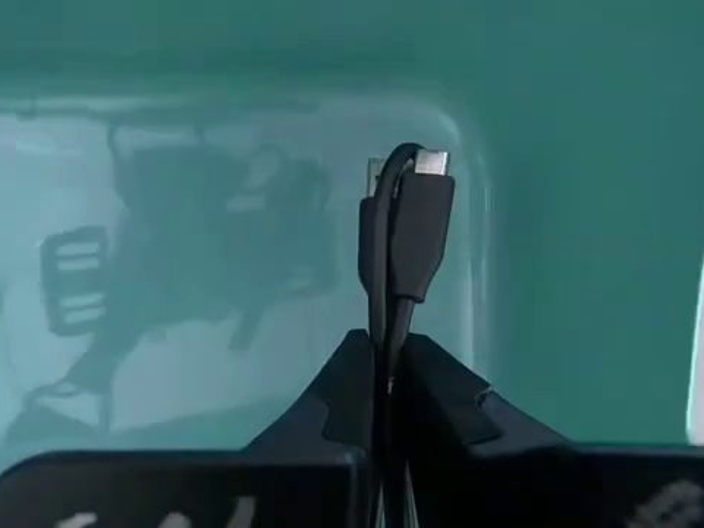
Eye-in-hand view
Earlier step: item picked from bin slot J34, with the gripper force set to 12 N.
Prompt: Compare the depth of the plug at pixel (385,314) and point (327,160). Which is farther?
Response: point (327,160)

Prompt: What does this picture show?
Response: A dark two-fingered gripper holds a bundled black cable with metal-tipped connectors over a shiny teal surface that shows a shadowy reflection.

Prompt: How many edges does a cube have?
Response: A cube has twelve edges.

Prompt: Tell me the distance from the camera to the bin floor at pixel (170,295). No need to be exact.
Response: about 149 mm

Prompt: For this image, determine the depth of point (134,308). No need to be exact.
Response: about 144 mm

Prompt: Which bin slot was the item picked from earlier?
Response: Slot J34

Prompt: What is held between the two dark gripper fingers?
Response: A black cable

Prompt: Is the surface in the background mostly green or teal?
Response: Yes, it is.

